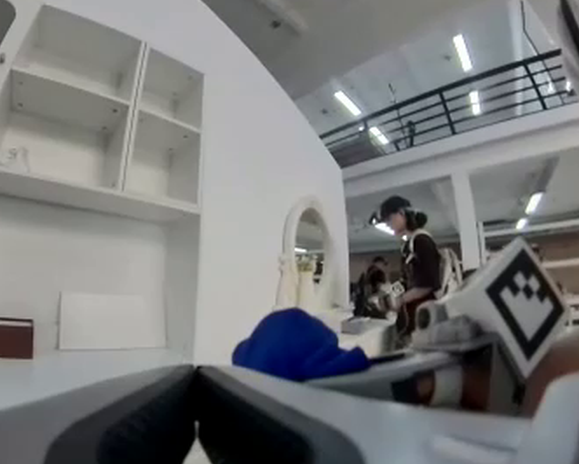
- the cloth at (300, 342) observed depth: 179 mm
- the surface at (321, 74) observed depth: 5161 mm
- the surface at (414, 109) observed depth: 4363 mm
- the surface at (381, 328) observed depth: 1524 mm
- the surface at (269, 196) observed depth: 1559 mm
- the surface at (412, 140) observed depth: 4420 mm
